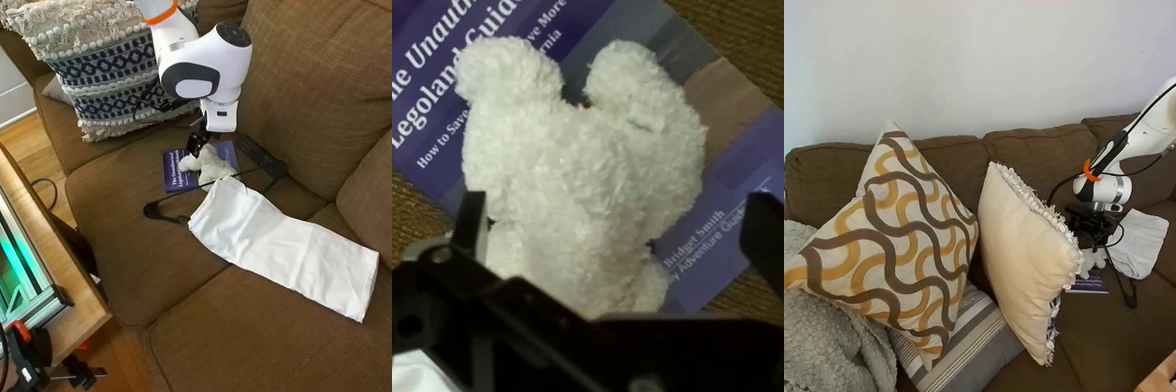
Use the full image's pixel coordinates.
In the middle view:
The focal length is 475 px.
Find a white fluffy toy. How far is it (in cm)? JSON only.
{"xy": [578, 172], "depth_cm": 18.3}
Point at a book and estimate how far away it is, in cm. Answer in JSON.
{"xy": [604, 17], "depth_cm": 23.5}
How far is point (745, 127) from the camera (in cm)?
24.2
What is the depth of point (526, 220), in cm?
19.5
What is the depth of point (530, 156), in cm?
19.0
